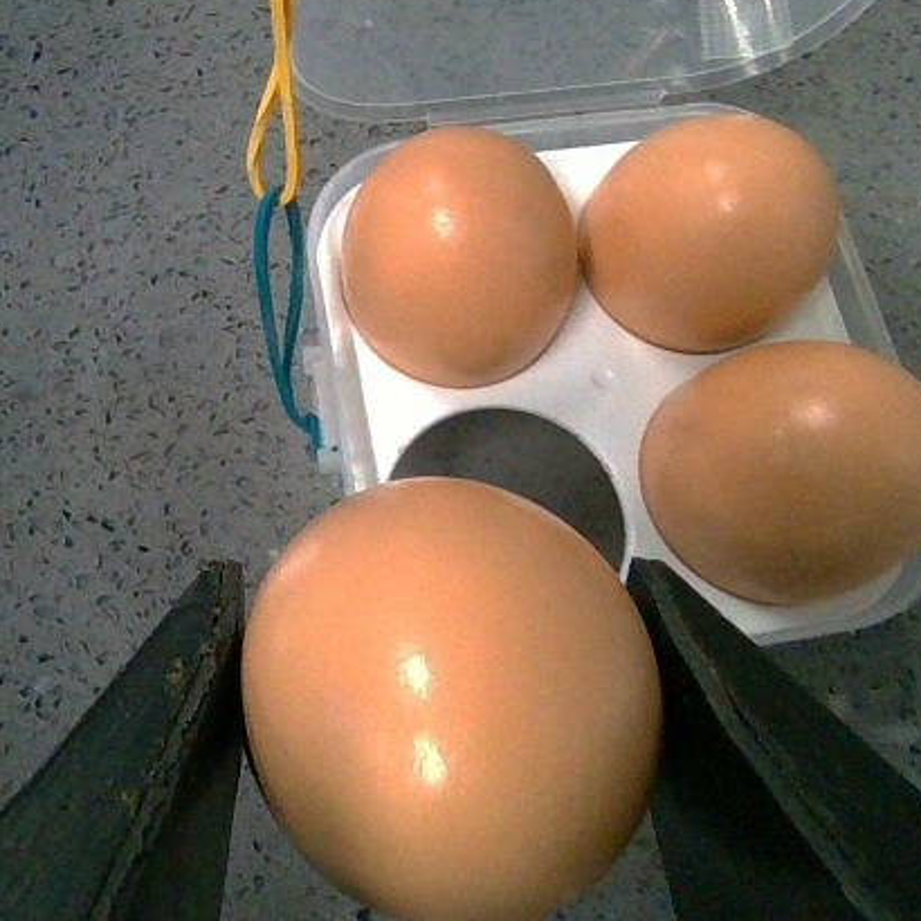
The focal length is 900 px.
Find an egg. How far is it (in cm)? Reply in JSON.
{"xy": [454, 690], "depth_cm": 7.4}
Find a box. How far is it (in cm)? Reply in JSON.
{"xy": [513, 32], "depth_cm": 21.4}
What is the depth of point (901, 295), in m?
0.202
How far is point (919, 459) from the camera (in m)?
0.124
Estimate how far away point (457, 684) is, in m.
0.075
